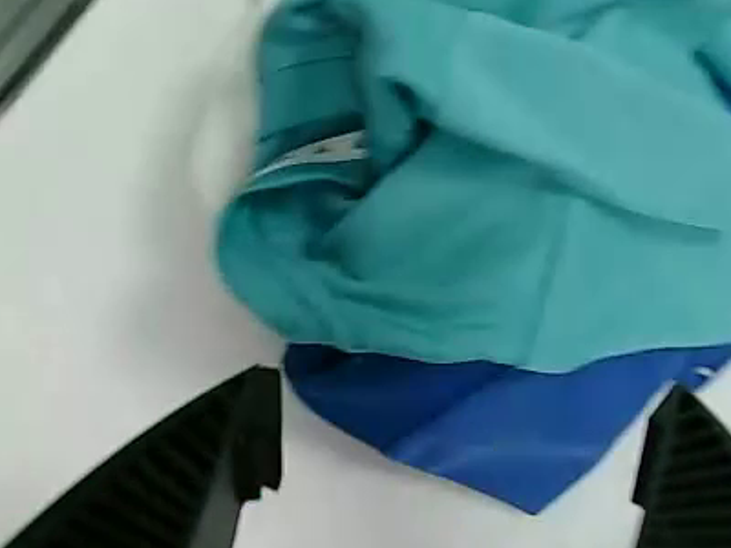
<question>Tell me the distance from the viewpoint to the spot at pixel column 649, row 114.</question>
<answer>238 millimetres</answer>
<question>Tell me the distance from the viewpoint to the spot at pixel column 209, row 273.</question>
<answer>378 millimetres</answer>
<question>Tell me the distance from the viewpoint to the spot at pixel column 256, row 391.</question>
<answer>124 millimetres</answer>
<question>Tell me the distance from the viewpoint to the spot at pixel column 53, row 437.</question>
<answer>373 millimetres</answer>
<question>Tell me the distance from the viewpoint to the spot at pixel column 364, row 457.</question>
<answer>325 millimetres</answer>
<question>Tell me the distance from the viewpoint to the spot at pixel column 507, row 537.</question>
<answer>300 millimetres</answer>
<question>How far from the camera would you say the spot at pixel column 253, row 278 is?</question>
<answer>256 millimetres</answer>
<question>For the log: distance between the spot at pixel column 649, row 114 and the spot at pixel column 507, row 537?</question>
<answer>156 millimetres</answer>
